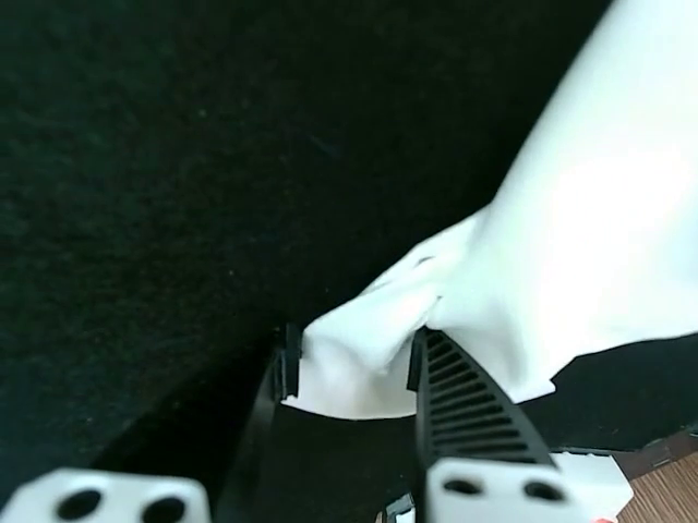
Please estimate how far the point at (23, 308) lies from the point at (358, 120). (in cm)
About 9.1 centimeters apart.

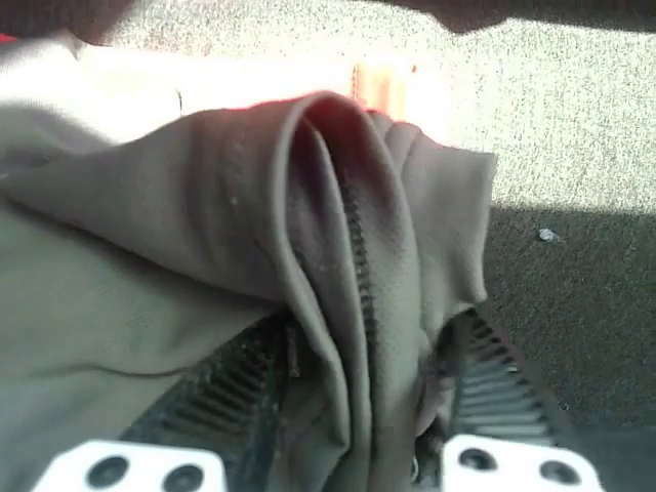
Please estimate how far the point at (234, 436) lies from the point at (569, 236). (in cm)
About 19.9 centimeters apart.

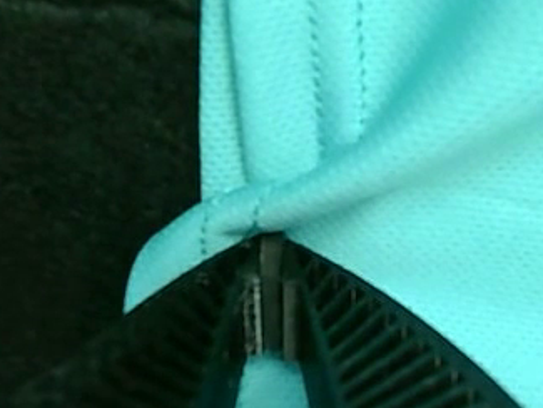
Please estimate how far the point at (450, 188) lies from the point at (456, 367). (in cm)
About 4.6 centimeters apart.

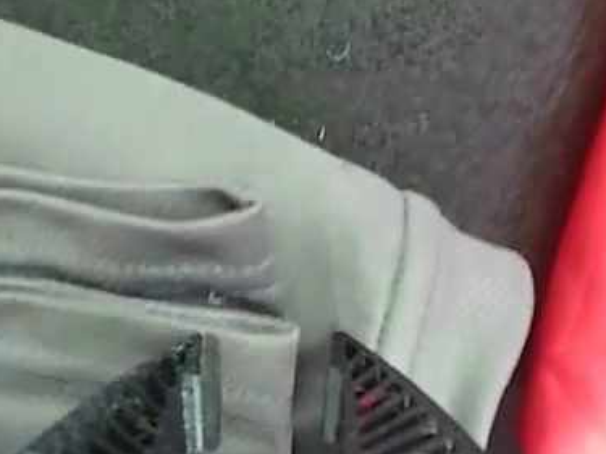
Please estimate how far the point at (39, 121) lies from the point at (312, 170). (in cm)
About 4.9 centimeters apart.

